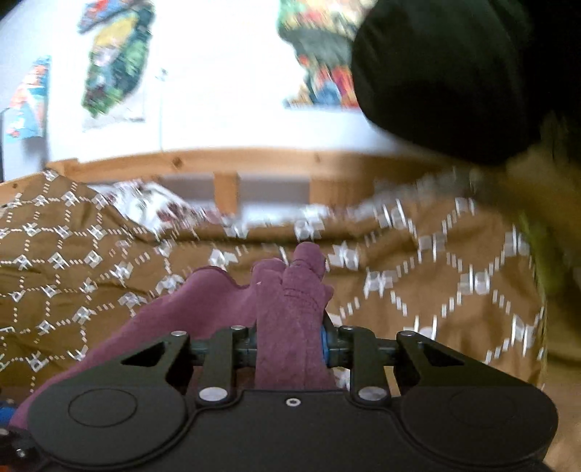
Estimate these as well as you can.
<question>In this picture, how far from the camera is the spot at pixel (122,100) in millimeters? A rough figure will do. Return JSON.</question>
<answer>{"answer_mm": 524}</answer>
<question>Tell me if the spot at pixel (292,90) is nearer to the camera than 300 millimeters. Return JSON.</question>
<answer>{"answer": false}</answer>
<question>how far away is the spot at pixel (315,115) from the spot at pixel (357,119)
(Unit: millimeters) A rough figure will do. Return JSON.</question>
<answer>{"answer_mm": 87}</answer>
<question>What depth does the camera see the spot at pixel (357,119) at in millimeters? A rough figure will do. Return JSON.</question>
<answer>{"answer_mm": 505}</answer>
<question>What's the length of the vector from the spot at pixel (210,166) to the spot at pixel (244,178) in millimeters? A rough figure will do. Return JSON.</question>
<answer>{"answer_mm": 76}</answer>
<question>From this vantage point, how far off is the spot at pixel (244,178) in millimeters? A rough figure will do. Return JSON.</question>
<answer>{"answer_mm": 523}</answer>
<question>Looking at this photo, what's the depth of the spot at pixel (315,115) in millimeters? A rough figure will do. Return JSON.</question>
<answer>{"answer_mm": 512}</answer>
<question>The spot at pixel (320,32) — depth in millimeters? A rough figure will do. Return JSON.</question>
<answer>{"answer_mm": 436}</answer>
